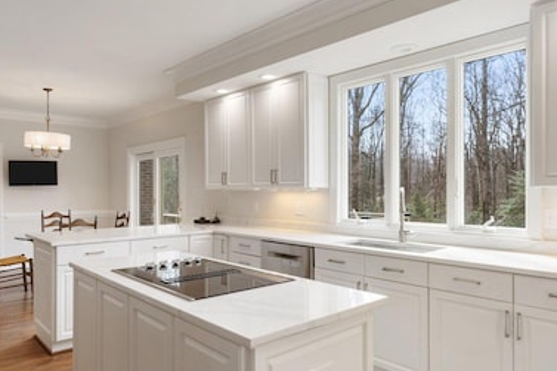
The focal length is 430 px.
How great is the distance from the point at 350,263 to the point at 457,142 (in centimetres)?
121

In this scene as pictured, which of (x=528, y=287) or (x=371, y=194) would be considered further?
(x=371, y=194)

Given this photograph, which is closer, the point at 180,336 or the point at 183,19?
the point at 180,336

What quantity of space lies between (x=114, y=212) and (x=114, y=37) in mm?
4722

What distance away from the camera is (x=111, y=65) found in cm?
444

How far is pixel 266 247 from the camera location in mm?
3690

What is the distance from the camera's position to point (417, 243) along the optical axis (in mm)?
3259

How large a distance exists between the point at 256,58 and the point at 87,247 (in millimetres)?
2104

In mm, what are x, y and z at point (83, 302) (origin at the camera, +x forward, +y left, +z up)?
(2188, 1015, -607)

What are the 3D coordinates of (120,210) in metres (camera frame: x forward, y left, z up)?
(7.49, 2.80, -0.45)

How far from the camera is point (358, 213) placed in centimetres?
390

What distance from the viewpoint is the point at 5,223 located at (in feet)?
22.0

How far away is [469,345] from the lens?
2423mm

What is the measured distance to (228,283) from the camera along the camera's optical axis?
184 centimetres

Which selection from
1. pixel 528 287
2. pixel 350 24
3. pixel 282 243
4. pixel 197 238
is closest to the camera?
pixel 528 287

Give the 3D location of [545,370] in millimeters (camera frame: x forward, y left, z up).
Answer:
(2152, -1327, -919)

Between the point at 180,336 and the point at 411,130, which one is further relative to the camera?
the point at 411,130

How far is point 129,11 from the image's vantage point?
3.08 metres

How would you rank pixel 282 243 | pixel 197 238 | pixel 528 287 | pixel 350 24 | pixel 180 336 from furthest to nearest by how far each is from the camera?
pixel 197 238, pixel 282 243, pixel 350 24, pixel 528 287, pixel 180 336

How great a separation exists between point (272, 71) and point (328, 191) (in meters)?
1.22

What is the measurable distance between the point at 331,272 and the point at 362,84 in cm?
175

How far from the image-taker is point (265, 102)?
4155 mm

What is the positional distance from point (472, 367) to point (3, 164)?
278 inches
